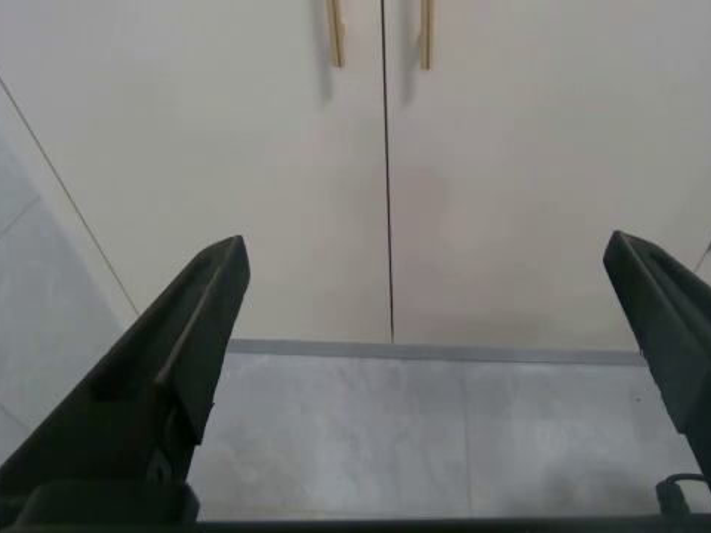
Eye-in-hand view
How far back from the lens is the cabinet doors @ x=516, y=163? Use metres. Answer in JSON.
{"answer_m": 0.524}
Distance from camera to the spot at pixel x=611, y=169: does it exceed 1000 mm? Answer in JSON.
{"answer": false}
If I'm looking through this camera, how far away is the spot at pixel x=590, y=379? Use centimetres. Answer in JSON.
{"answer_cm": 82.3}
